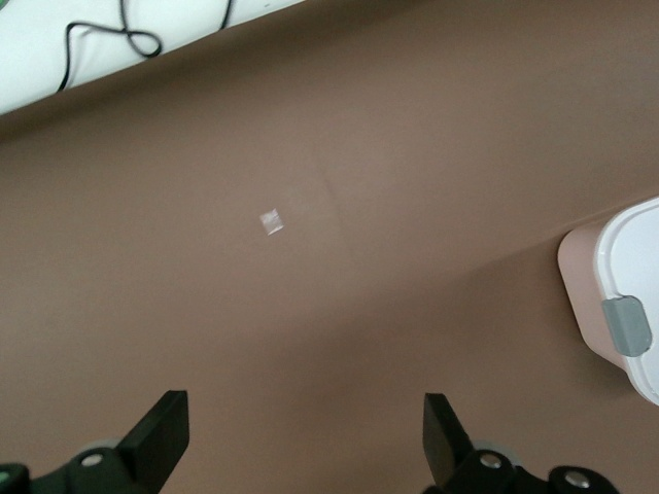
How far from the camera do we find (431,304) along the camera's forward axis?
22.62 inches

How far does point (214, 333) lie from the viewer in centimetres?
58.4

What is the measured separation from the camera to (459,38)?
21.81 inches

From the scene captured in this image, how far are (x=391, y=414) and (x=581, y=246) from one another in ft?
1.121

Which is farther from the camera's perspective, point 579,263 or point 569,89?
point 569,89

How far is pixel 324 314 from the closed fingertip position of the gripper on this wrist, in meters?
0.416

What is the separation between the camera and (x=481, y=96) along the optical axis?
557 millimetres

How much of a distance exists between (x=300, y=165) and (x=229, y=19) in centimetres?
22.9

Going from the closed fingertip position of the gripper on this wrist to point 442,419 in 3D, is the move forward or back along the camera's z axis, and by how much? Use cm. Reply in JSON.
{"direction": "back", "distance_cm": 3.6}

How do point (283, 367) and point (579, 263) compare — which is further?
point (283, 367)

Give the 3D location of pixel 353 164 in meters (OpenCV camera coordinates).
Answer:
(0.030, -0.124, 0.567)

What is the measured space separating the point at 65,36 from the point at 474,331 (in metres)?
0.720

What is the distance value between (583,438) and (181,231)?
2.167 feet

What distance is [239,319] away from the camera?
0.582 m

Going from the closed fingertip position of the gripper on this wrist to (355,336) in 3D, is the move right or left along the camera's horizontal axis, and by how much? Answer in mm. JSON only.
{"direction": "right", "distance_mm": 44}

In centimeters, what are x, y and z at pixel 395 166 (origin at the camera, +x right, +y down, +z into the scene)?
(8.9, -12.1, 56.5)

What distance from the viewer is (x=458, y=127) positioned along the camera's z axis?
560mm

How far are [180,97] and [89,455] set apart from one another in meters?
0.557

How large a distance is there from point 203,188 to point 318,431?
0.394 meters

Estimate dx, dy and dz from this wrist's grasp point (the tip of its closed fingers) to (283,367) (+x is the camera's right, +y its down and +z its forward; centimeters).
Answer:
(-6.1, 10.8, 42.0)

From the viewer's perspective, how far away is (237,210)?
0.574 metres

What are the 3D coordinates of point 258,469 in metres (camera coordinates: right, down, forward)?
(-0.110, 0.327, 0.593)

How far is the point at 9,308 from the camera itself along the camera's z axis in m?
0.589

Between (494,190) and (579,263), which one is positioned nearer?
(579,263)

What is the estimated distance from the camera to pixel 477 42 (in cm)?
55.4
